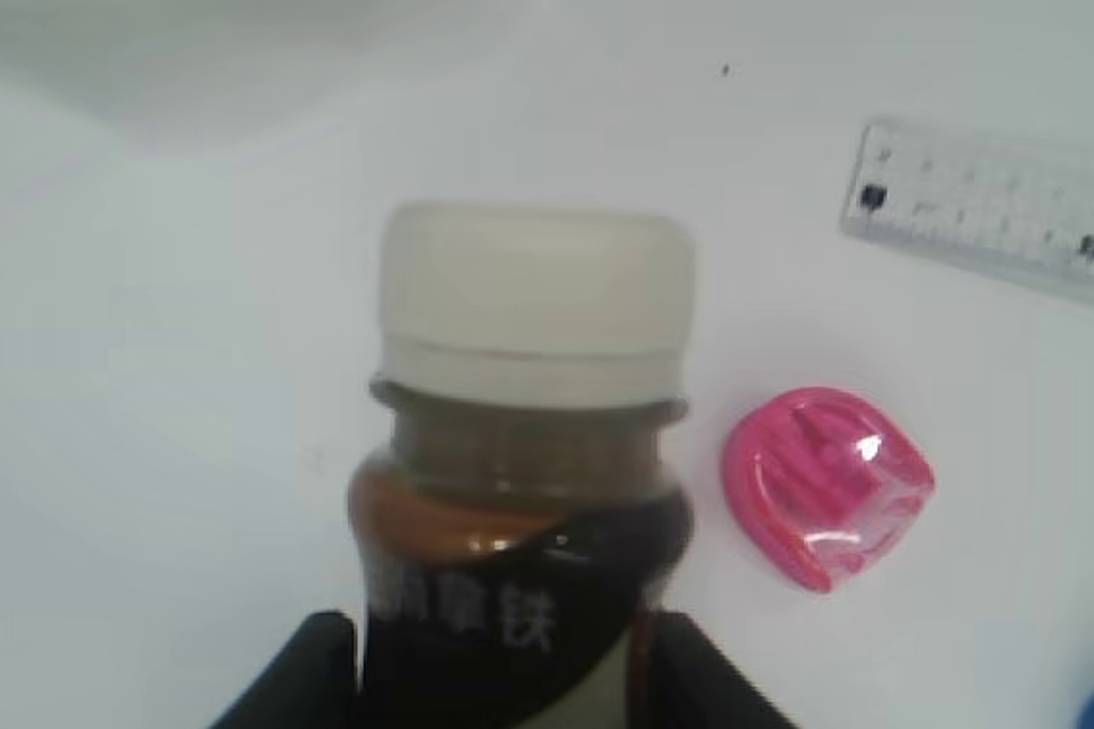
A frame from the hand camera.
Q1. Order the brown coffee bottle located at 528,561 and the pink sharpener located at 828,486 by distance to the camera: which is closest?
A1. the brown coffee bottle

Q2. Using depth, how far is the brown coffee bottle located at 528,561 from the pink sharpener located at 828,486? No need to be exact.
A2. ~5 inches

